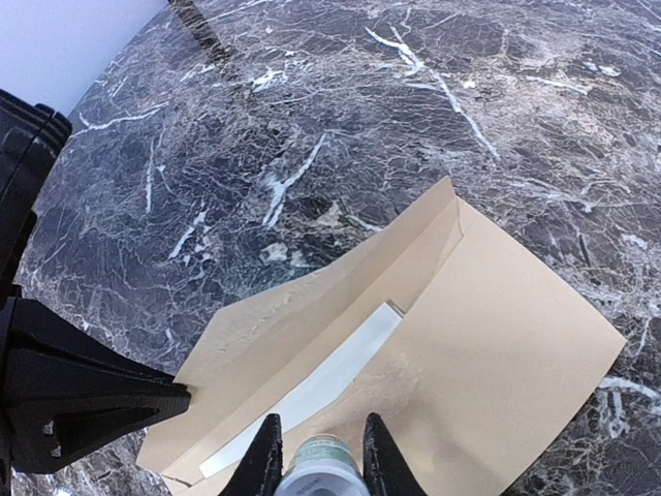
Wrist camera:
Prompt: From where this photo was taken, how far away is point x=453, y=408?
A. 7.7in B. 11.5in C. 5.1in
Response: C. 5.1in

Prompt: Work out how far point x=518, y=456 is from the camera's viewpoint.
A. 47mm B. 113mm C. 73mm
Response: B. 113mm

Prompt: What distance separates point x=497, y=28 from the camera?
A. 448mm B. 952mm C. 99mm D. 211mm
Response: D. 211mm

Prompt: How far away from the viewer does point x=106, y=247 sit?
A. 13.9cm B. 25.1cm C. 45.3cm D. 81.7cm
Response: B. 25.1cm

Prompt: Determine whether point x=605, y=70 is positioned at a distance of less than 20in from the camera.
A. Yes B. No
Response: A. Yes

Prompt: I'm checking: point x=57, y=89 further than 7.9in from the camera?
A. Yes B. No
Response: A. Yes

